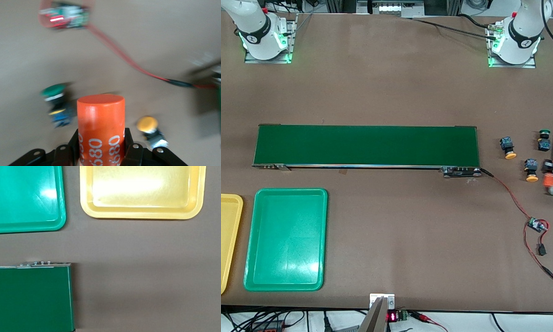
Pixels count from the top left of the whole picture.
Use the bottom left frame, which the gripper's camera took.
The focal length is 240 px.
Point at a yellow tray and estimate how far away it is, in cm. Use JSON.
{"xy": [198, 178], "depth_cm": 51.1}
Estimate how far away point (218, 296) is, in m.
0.579
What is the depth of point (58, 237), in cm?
55.5
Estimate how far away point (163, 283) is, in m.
0.574
